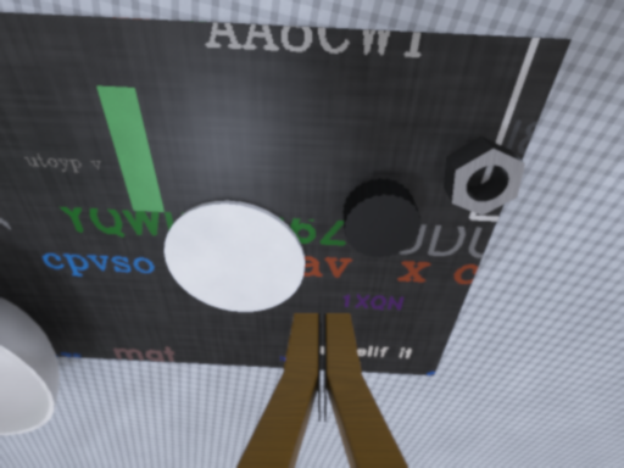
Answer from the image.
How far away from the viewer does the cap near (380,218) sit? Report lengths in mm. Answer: 189
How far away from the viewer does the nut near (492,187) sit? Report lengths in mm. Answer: 187
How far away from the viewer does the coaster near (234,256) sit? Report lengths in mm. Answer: 226
